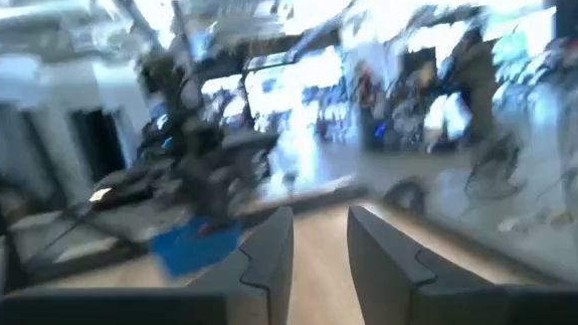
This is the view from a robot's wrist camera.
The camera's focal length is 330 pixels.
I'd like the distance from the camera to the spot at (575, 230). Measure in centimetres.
201.2 centimetres
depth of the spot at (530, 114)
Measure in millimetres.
3464 millimetres
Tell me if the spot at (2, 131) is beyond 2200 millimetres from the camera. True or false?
true
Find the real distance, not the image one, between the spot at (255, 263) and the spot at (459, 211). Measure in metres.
2.948 metres
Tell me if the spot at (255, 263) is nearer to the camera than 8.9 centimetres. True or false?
true
